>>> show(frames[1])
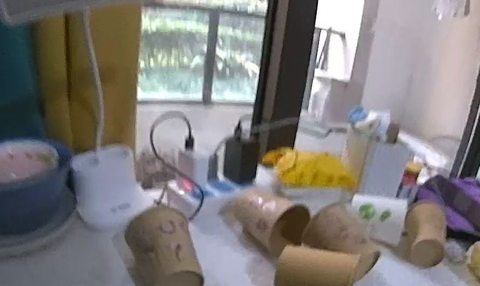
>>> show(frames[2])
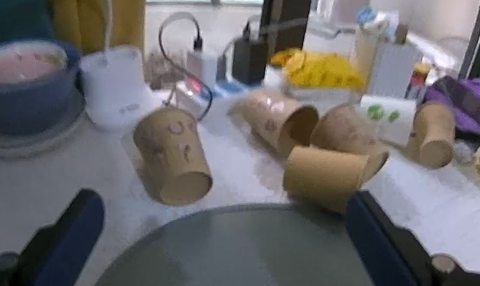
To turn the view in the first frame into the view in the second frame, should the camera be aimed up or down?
Down.
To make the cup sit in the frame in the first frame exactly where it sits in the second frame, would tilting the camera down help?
Yes.
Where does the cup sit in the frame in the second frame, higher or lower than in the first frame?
Higher.
